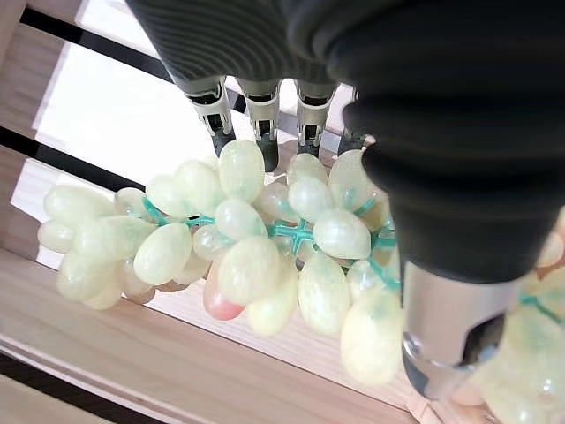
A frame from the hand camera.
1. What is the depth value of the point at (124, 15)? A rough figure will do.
approximately 17 cm
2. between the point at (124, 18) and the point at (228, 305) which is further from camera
the point at (124, 18)
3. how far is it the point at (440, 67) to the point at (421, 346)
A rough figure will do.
approximately 7 cm
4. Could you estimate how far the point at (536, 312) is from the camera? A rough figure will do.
approximately 9 cm
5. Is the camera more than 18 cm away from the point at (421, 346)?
no
